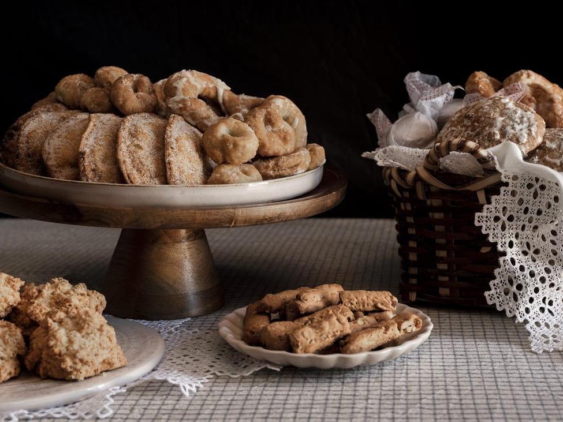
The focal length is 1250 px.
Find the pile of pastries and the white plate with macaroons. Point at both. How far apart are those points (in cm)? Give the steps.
Pile of pastries: pixel (159, 133), depth ≈ 106.1 cm
White plate with macaroons: pixel (325, 359), depth ≈ 92.4 cm
Gap across the image ≈ 21.9 cm
Depth gap = 106.1 - 92.4 = 13.7 cm
Total distance = √(gap across the image² + depth gap²) = √(21.9² + 13.7²) = 25.8 cm
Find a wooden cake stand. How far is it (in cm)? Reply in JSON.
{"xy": [159, 242], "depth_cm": 108.5}
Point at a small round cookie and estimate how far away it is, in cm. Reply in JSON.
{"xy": [495, 123], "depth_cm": 105.7}
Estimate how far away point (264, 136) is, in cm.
105.9
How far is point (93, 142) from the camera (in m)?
1.040
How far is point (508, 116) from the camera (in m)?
1.060
